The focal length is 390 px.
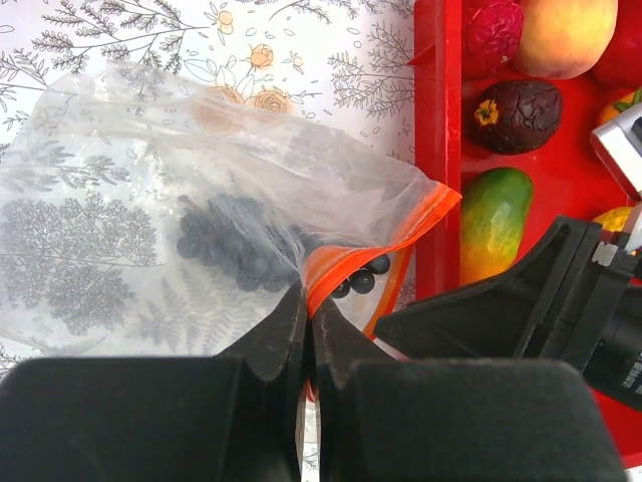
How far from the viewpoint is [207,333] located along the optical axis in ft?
1.049

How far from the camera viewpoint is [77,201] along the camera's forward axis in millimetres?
287

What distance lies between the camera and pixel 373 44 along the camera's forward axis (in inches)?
13.19

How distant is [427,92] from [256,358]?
296 mm

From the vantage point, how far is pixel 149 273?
30.4 cm

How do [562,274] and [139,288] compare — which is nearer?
[562,274]

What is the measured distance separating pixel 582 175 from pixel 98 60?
1.481ft

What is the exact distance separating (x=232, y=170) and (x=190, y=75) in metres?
0.077

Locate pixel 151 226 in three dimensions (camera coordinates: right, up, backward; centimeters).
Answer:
(-12.4, 1.4, -30.2)

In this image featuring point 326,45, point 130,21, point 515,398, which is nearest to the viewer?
point 515,398

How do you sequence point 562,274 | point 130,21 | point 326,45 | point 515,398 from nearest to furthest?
1. point 515,398
2. point 562,274
3. point 130,21
4. point 326,45

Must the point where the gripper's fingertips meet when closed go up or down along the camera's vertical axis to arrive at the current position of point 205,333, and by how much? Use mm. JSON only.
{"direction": "down", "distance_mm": 54}

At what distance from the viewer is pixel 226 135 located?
0.310 metres

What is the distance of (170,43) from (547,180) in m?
0.364

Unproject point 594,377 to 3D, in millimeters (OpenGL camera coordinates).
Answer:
(130, -61, -179)

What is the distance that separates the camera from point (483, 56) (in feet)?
0.977

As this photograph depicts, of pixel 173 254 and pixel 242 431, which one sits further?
pixel 173 254

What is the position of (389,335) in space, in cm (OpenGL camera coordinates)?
(4.5, -5.3, -23.0)

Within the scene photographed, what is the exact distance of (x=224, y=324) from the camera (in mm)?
323

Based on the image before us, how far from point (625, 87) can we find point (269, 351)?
17.96 inches

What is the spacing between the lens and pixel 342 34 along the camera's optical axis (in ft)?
1.073

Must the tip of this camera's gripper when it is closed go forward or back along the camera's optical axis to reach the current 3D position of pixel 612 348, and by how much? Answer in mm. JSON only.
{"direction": "forward", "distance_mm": 23}

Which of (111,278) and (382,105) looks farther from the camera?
(382,105)

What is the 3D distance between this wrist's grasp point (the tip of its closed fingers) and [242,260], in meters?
0.181

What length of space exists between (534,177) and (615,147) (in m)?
0.216

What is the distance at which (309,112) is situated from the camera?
1.069 feet

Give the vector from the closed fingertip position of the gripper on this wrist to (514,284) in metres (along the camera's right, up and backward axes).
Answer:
(0.096, -0.001, -0.034)
